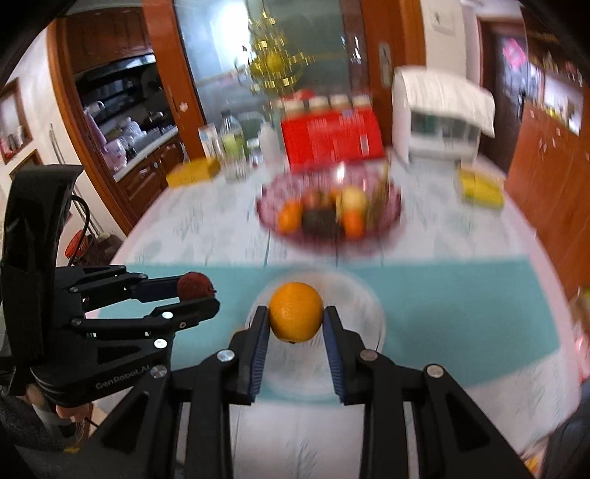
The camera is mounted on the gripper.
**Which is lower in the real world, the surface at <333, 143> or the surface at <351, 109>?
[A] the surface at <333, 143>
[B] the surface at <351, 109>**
A

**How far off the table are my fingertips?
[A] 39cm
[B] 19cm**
B

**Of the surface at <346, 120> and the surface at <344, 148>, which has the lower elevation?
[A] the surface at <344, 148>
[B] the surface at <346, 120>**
A

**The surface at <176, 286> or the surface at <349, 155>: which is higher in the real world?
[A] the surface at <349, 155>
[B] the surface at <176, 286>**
B

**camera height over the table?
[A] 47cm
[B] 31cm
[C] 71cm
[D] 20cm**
B

